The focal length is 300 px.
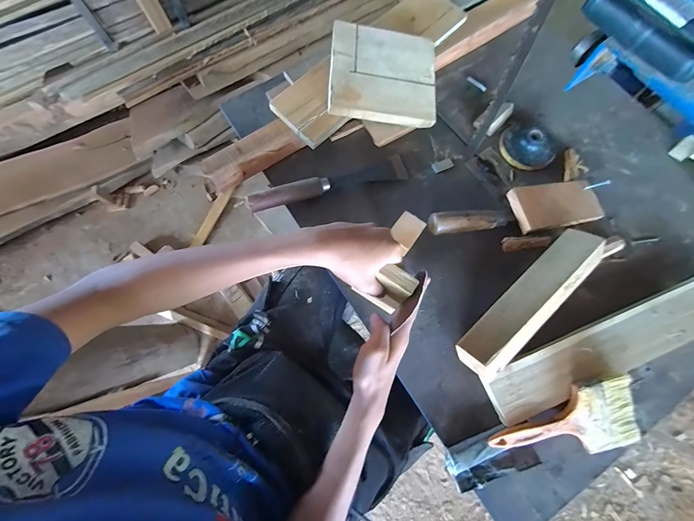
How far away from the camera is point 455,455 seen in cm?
37.3

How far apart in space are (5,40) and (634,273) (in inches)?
74.18

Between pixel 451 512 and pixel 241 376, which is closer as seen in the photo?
pixel 241 376

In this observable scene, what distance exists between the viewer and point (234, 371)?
397mm

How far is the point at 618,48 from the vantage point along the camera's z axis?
261mm

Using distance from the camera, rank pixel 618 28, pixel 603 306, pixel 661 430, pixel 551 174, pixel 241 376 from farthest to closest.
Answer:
pixel 661 430 > pixel 551 174 > pixel 603 306 > pixel 241 376 > pixel 618 28

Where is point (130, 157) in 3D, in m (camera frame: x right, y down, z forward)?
(-0.991, -0.470, 1.366)

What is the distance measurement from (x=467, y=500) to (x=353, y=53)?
4.329 ft

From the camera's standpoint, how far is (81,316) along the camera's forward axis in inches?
9.50

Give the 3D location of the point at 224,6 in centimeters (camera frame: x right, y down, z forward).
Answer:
(-46.6, -96.6, 113.5)

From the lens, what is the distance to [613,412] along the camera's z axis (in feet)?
1.237

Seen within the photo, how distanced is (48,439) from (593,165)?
2.425 ft

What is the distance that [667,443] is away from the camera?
108.3 centimetres

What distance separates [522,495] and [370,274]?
0.351 m

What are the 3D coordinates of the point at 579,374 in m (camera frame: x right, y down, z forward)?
(0.304, 0.149, 0.390)

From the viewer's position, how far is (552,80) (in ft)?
1.806

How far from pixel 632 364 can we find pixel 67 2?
183.3 cm

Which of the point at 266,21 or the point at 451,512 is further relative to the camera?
the point at 266,21

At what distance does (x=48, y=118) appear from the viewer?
50.69 inches

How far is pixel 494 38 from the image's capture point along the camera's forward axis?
22.96 inches

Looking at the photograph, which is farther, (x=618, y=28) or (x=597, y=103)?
(x=597, y=103)

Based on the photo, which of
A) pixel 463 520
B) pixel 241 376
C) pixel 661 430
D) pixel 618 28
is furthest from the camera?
pixel 661 430

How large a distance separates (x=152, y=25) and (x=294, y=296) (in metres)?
1.336
